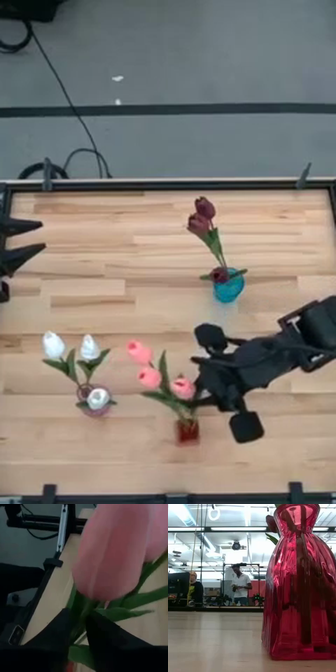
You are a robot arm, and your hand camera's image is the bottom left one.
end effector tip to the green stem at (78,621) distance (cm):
0.6
